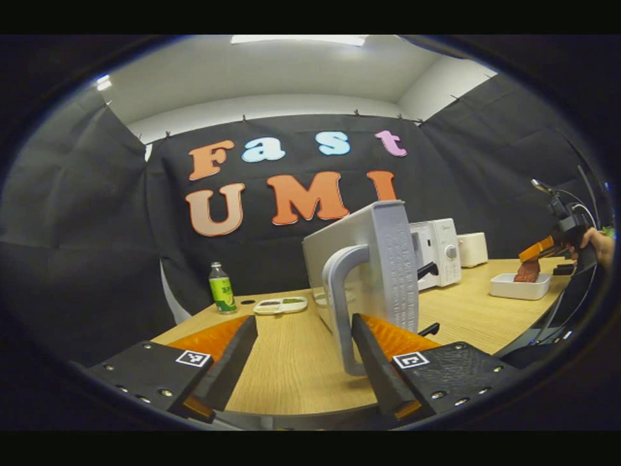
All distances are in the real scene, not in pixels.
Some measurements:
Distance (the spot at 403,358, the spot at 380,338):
3.5 centimeters
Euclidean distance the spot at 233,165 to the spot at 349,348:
115.1 centimeters
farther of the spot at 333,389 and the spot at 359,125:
the spot at 359,125
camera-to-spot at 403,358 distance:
7.3 centimeters
